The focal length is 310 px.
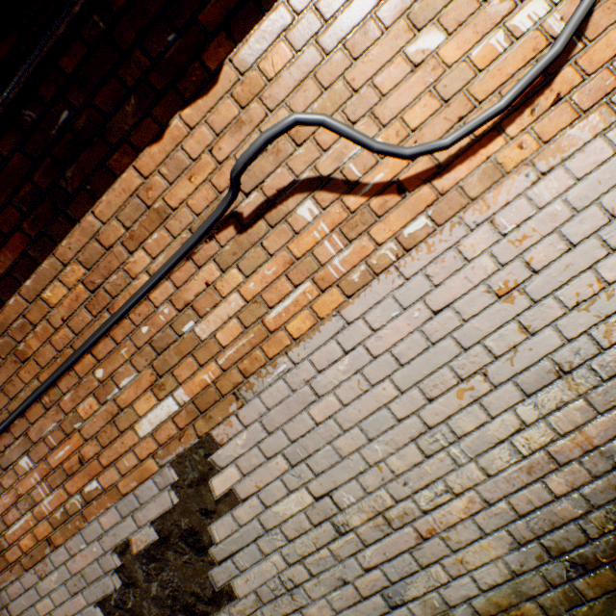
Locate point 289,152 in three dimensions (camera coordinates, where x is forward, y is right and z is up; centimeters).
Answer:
(135, -8, 68)

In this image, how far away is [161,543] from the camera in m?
1.64

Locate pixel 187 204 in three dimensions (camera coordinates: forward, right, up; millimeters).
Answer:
(1448, -568, 487)

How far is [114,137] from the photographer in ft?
4.54

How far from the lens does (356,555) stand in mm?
1396

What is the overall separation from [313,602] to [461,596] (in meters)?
0.66

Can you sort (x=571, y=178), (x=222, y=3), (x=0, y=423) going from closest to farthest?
(x=571, y=178)
(x=222, y=3)
(x=0, y=423)

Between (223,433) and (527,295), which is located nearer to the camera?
(527,295)

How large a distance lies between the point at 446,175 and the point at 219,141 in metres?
0.98

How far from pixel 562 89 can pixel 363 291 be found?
104 centimetres

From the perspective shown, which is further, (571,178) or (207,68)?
(207,68)

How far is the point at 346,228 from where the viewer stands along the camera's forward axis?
1.34 metres

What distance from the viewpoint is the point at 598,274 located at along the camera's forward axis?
114 centimetres

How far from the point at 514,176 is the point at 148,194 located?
157 cm

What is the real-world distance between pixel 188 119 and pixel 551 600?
97.6 inches

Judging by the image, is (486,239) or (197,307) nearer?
(486,239)

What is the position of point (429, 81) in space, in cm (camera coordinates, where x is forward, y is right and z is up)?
(122, 48, 90)

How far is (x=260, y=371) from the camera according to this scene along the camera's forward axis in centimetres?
147

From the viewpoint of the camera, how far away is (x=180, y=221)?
1.47 m

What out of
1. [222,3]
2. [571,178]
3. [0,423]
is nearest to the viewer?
[571,178]

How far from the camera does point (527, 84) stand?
1075 millimetres

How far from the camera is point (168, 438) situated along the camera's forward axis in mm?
1607

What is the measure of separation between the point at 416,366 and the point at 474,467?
18.4 inches
